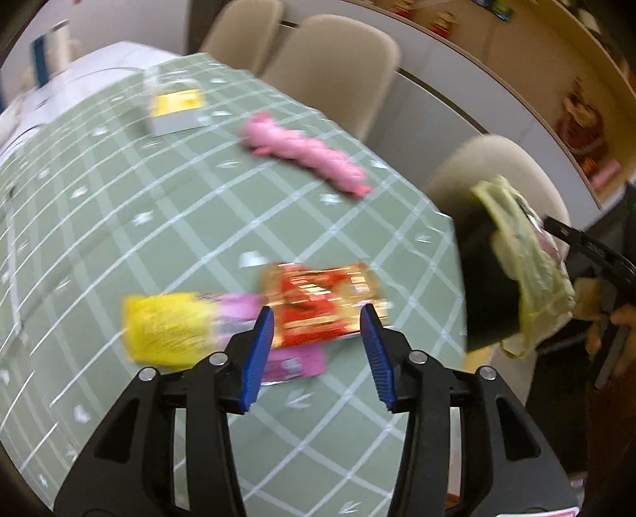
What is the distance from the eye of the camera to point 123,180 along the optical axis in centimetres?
17.7

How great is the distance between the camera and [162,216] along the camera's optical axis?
0.17 meters

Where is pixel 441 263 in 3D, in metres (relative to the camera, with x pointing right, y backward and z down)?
(0.131, -0.232, 0.010)

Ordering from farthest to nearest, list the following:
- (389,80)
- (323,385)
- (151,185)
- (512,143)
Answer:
(389,80)
(512,143)
(151,185)
(323,385)

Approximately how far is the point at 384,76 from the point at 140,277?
0.77 metres

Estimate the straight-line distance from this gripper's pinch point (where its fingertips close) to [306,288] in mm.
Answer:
33

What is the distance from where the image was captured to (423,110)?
27.62 inches

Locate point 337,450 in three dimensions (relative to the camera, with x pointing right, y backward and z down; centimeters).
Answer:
(1.6, -13.0, 13.8)

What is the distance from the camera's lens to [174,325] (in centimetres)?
12.4

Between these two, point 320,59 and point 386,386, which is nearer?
point 386,386

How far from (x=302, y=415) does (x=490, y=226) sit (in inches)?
11.42

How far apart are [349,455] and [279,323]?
113 millimetres

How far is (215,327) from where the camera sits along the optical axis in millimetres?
133

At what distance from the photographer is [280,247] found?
0.19m

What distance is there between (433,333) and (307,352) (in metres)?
0.12

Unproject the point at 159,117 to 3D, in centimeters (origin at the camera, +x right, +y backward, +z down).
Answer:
(-17.2, -19.6, -15.1)

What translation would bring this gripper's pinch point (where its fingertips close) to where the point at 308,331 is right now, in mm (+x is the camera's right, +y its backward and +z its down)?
(-4, -9, 11)

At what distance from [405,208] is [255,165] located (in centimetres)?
16.7

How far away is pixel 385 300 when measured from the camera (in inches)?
7.73

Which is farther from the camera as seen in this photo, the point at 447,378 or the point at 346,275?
the point at 346,275

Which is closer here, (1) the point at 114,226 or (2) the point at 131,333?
(2) the point at 131,333

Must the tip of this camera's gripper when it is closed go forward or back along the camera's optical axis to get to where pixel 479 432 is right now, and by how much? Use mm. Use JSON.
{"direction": "back", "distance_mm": 87}

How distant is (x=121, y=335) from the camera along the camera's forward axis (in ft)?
0.41

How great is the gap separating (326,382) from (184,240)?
5.92 inches

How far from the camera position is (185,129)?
8.93 inches

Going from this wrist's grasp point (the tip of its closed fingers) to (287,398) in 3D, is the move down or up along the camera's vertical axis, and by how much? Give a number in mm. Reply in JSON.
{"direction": "down", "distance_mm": 61}

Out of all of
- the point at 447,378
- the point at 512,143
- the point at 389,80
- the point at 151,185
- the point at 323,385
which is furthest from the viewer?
the point at 389,80
